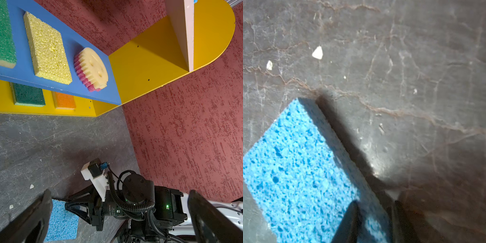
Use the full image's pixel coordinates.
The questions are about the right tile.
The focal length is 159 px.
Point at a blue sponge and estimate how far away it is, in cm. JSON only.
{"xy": [301, 175], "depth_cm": 9.7}
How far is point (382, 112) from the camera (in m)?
0.098
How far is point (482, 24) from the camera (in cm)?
7.8
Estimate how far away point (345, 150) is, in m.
0.107
